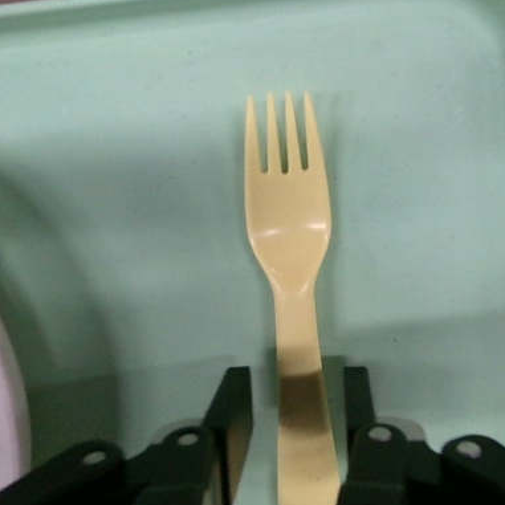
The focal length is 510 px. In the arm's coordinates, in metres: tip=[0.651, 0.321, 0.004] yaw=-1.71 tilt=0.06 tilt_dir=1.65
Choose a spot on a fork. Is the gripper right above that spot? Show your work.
Fork: pixel (288, 200)
Where the gripper would land: (296, 395)
Offset right in the picture ≈ -0.001 m
Offset up in the picture ≈ 0.064 m
Picture right, in the arm's axes = (cos(yaw), sin(yaw)) = (cos(-1.71), sin(-1.71)) = (-0.139, -0.990)
Picture up, in the arm's axes = (-sin(yaw), cos(yaw)) = (0.990, -0.139)
Move = offset right · picture right + offset up · picture up = -0.001 · (-0.139, -0.990) + 0.064 · (0.990, -0.139) = (0.063, -0.008) m
New position = tip + move = (0.651, 0.321) + (0.063, -0.008) = (0.714, 0.313) m
Distance to move = √(0.063² + (-0.008)²) = 0.064 m
Lined up (within 0.02 m)? 0.064 ≥ 0.02, so no
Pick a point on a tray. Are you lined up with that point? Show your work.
Tray: pixel (72, 126)
Where the gripper would land: (296, 395)
Offset right in the picture ≈ -0.068 m
Offset up in the picture ≈ 0.086 m
Picture right, in the arm's axes = (cos(yaw), sin(yaw)) = (cos(-1.71), sin(-1.71)) = (-0.139, -0.990)
Picture up, in the arm's axes = (-sin(yaw), cos(yaw)) = (0.990, -0.139)
Move = offset right · picture right + offset up · picture up = -0.068 · (-0.139, -0.990) + 0.086 · (0.990, -0.139) = (0.095, 0.055) m
New position = tip + move = (0.651, 0.321) + (0.095, 0.055) = (0.746, 0.376) m
Distance to move = √(0.095² + 0.055²) = 0.110 m
Lined up (within 0.02 m)? 0.110 ≥ 0.02, so no
